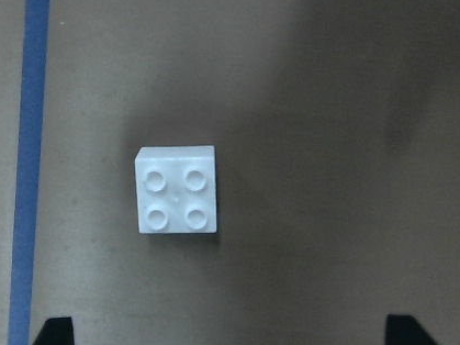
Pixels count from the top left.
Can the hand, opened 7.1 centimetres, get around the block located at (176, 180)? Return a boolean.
True
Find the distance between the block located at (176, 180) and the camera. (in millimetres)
The distance from the camera to the block located at (176, 180) is 188 millimetres.
